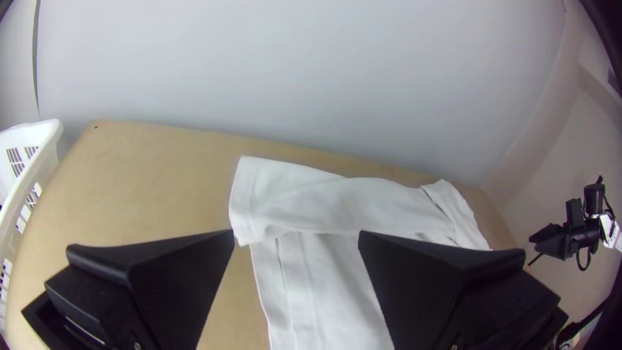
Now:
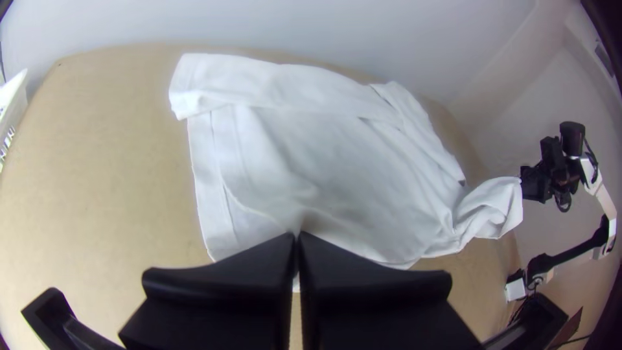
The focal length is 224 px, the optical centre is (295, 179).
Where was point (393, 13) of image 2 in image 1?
[440, 101]
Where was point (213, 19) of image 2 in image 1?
[265, 107]
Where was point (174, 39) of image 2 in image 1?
[222, 123]
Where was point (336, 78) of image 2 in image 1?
[396, 189]
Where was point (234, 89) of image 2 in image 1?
[302, 214]
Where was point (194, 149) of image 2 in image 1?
[261, 285]
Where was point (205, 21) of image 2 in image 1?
[257, 107]
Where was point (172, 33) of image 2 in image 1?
[220, 115]
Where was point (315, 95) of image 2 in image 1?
[379, 214]
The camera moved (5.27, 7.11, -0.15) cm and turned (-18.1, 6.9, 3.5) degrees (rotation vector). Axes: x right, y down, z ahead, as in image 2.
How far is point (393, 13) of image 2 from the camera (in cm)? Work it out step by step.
In image 1: (440, 101)
Lens distortion: too large to triangulate
Depth by eye ≈ 44.7 cm
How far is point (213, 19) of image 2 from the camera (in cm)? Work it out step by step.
In image 1: (265, 107)
Lens distortion: too large to triangulate
Depth by eye ≈ 37.5 cm
